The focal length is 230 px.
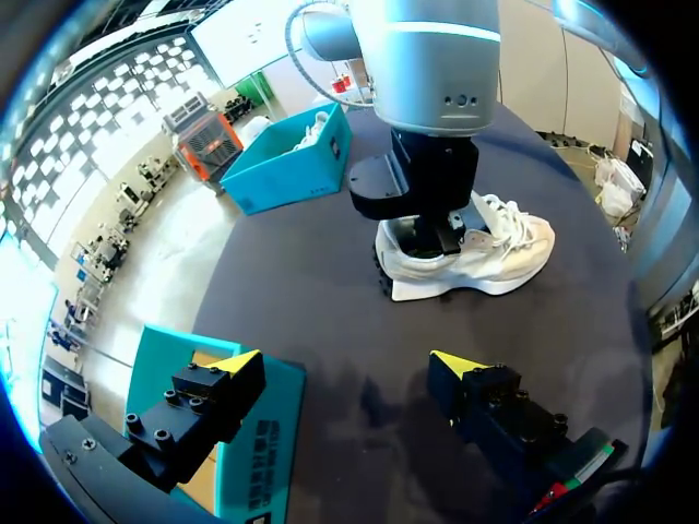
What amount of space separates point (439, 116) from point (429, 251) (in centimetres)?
18.5

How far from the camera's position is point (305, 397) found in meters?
0.297

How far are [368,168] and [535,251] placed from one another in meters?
0.253

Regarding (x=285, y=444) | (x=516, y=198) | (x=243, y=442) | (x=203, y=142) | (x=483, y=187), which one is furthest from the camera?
(x=203, y=142)

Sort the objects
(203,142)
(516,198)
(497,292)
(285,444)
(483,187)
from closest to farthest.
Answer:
(285,444) < (497,292) < (516,198) < (483,187) < (203,142)

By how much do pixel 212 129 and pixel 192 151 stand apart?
39.6cm

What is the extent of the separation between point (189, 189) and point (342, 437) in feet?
18.123

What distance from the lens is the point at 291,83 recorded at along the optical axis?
189.8 centimetres

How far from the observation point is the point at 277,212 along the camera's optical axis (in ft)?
1.918

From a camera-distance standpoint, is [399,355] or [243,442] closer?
[243,442]

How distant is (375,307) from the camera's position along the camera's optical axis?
0.346m

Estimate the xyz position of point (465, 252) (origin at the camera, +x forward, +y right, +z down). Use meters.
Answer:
(0.244, 0.138, -0.017)

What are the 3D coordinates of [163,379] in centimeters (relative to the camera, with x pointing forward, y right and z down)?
(31.4, -37.1, 22.5)

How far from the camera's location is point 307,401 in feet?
0.962

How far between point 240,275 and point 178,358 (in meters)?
0.243

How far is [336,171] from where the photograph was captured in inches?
21.42

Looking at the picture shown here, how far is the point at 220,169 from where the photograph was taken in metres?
2.646

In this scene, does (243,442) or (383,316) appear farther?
(383,316)

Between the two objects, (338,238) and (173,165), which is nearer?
(338,238)

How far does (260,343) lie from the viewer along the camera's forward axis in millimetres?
375

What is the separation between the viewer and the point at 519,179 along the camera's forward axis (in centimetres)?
38.4

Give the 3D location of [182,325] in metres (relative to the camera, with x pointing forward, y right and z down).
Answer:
(1.695, -1.516, 0.538)

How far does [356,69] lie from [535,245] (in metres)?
1.794
